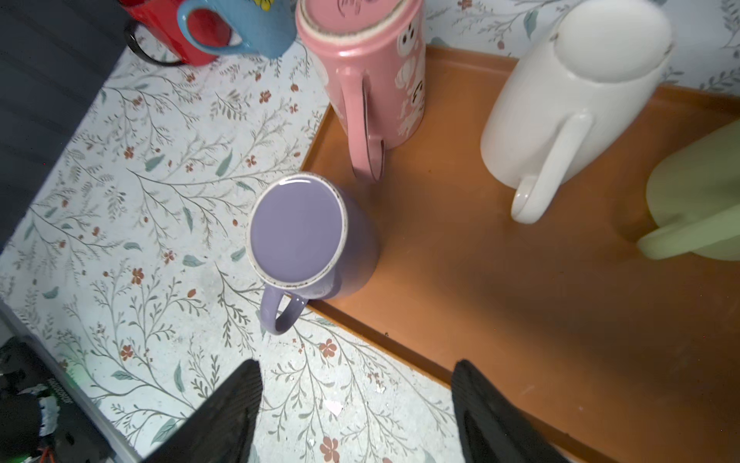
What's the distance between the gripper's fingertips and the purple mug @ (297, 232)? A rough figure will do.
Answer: 0.10 meters.
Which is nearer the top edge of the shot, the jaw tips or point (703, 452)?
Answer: The jaw tips.
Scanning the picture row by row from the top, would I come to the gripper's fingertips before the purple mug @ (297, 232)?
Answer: No.
